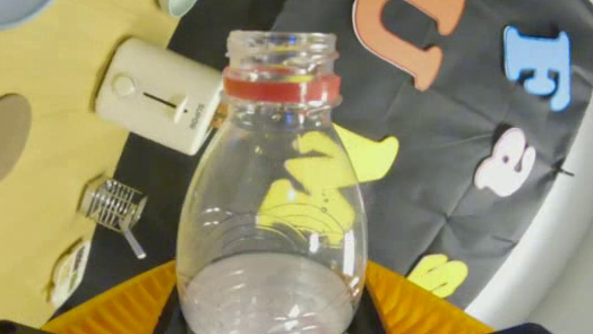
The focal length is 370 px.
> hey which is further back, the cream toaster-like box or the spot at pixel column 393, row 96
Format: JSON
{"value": "spot at pixel column 393, row 96"}
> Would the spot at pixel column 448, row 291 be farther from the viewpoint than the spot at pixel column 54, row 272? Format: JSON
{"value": true}
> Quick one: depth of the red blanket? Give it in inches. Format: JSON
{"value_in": null}
